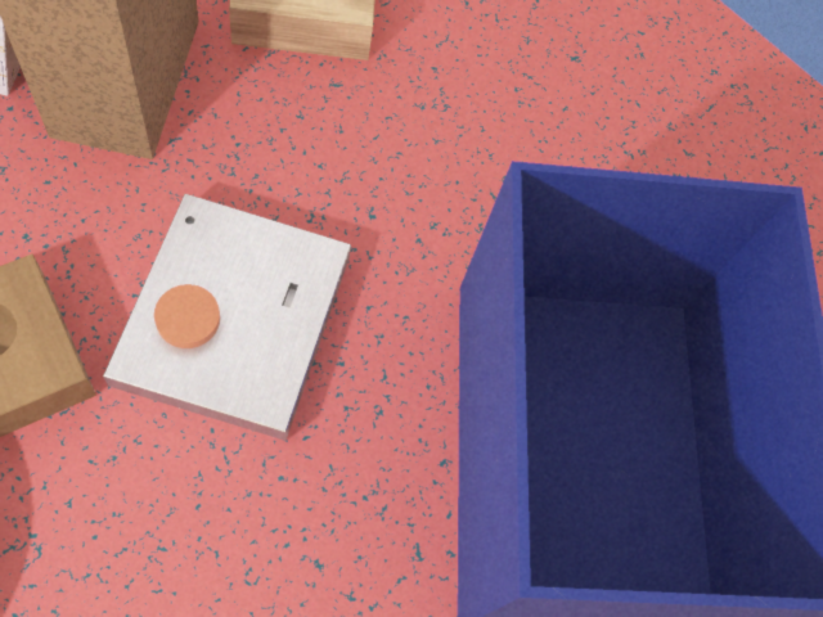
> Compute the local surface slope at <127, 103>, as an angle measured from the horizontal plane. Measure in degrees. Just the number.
90
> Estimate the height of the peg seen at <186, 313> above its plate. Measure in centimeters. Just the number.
0.6
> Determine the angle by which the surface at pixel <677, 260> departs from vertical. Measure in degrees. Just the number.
0
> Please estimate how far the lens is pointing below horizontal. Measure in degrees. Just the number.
66
